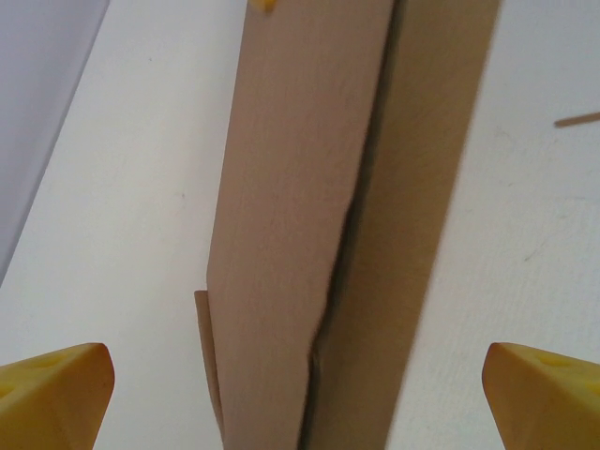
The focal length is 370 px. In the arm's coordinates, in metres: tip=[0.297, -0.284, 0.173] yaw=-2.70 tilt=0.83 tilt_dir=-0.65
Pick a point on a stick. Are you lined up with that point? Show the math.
Stick: pixel (577, 119)
Where the gripper would land if lowered straight down: (416, 337)
Error right in the picture ≈ 0.099 m
Error up in the picture ≈ 0.121 m
Picture right, in the arm's axes = (cos(yaw), sin(yaw)) = (cos(-2.70), sin(-2.70)) = (-0.904, -0.427)
Picture up, in the arm's axes = (-sin(yaw), cos(yaw)) = (0.427, -0.904)
Move = error right × picture right + error up × picture up = 0.099 × (-0.904, -0.427) + 0.121 × (0.427, -0.904) = (-0.038, -0.152) m
Goal = tip + move = (0.297, -0.284) + (-0.038, -0.152) = (0.259, -0.436) m
Distance to move = √((-0.038)² + (-0.152)²) = 0.157 m
Lined up (within 0.02 m)? 0.157 ≥ 0.02, so no
